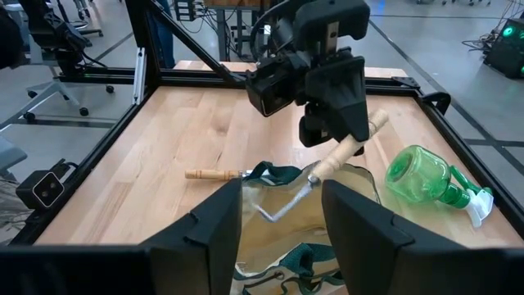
L/R of the wooden handle located at [350, 146] w.r.t. gripper: Right.
remaining stroke from fingertips to the green spray bottle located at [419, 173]: 27.0 centimeters.
lateral correction for the green spray bottle: 23.0 centimeters right.
